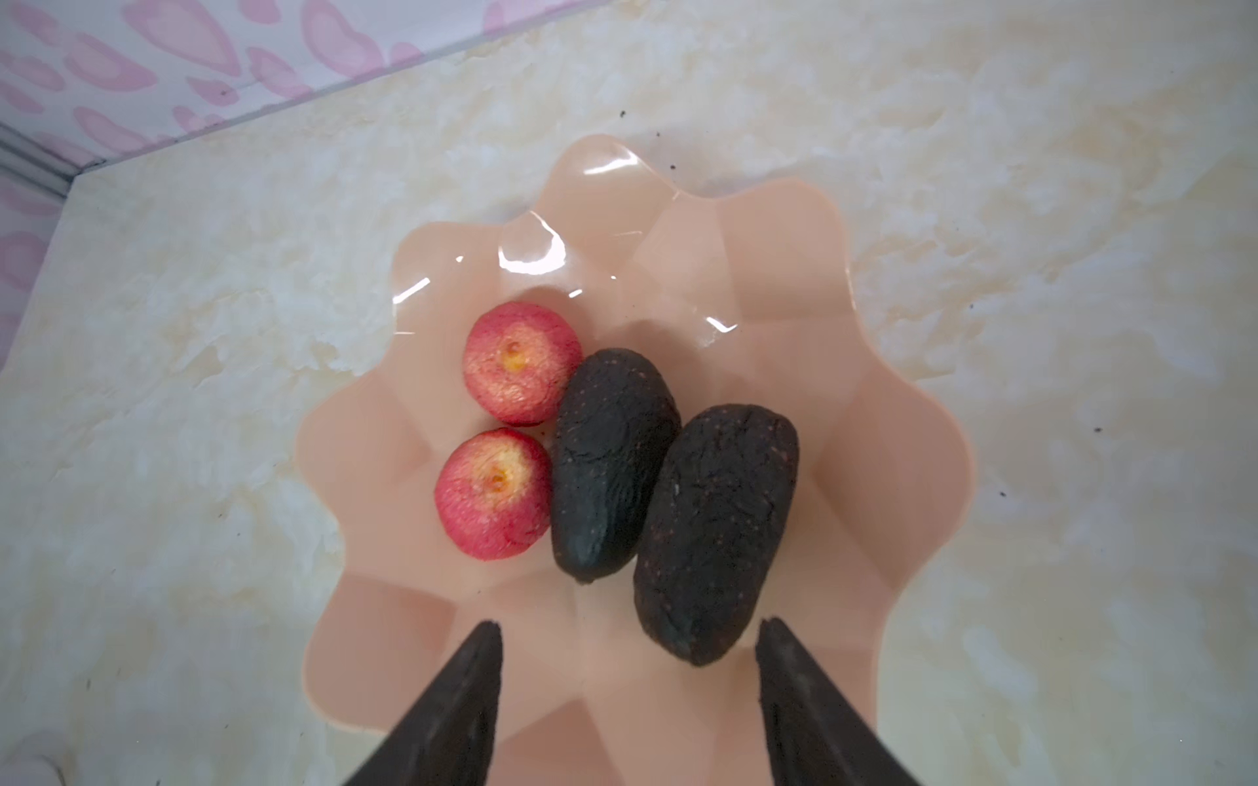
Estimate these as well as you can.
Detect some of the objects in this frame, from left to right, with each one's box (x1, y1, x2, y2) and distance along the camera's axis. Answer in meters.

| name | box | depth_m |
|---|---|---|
| pink scalloped bowl | [296, 136, 974, 786] | 0.190 |
| red apple | [434, 428, 551, 561] | 0.177 |
| red apple | [463, 302, 583, 426] | 0.186 |
| dark green avocado | [551, 348, 681, 584] | 0.173 |
| dark green avocado | [634, 405, 799, 666] | 0.147 |

